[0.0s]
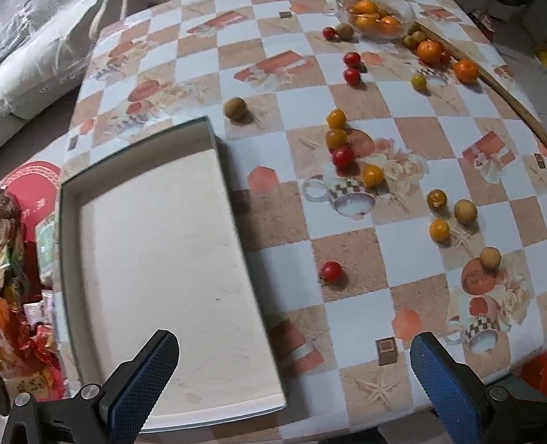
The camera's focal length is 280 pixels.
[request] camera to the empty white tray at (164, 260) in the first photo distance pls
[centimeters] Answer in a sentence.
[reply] In camera coordinates, the empty white tray at (164, 260) in the first photo has a depth of 26.6 centimeters.
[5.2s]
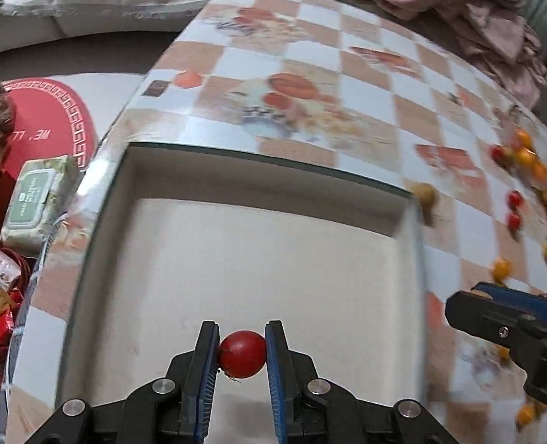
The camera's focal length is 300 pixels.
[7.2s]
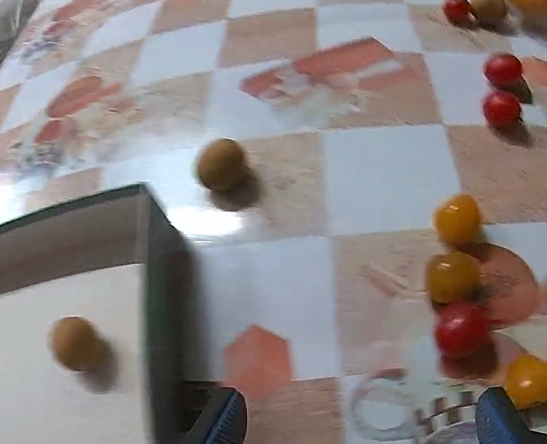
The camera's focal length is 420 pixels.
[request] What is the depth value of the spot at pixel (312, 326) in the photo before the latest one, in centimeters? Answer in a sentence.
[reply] The picture puts the spot at pixel (312, 326) in the photo before the latest one at a depth of 18.1 centimeters.
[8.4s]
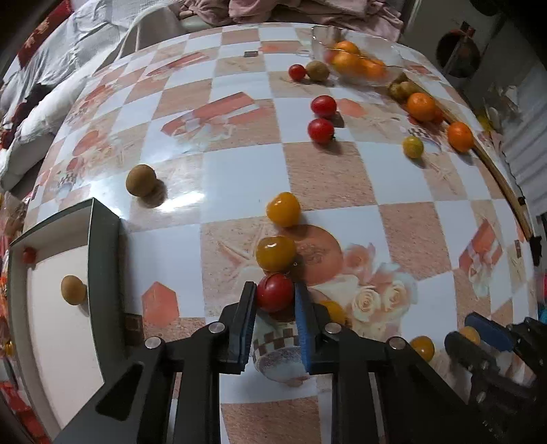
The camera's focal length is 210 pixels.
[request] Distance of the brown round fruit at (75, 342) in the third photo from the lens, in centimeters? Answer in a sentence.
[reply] As far as I can tell, the brown round fruit at (75, 342) in the third photo is 16.4 centimeters from the camera.
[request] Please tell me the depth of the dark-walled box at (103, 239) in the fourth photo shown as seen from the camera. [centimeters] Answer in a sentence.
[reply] The dark-walled box at (103, 239) in the fourth photo shown sits 11.5 centimeters from the camera.
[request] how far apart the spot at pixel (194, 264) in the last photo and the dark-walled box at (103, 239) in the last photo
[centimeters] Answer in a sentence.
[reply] The spot at pixel (194, 264) in the last photo and the dark-walled box at (103, 239) in the last photo sit about 7.5 centimeters from each other.
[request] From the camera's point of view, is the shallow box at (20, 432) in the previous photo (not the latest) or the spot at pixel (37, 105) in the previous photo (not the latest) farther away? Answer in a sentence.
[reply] Seen from the camera, of the spot at pixel (37, 105) in the previous photo (not the latest) and the shallow box at (20, 432) in the previous photo (not the latest) the further one is the spot at pixel (37, 105) in the previous photo (not the latest).
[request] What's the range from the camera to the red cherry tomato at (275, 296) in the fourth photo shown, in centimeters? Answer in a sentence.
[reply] Looking through the camera, the red cherry tomato at (275, 296) in the fourth photo shown is about 11.1 centimeters away.
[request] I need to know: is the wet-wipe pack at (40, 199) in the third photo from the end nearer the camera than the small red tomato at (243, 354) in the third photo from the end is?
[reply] No
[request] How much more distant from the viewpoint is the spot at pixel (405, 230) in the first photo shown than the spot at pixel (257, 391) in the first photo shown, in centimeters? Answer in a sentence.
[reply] Along the depth axis, the spot at pixel (405, 230) in the first photo shown lies beyond the spot at pixel (257, 391) in the first photo shown by 4.0 centimeters.
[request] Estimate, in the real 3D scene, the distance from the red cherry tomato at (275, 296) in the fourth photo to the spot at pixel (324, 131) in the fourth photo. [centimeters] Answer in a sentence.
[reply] The red cherry tomato at (275, 296) in the fourth photo and the spot at pixel (324, 131) in the fourth photo are 12.7 centimeters apart.
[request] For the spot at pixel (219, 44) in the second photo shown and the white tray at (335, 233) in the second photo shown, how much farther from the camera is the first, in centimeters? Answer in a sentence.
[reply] Depth-wise, the spot at pixel (219, 44) in the second photo shown exceeds the white tray at (335, 233) in the second photo shown by 8.4 centimeters.
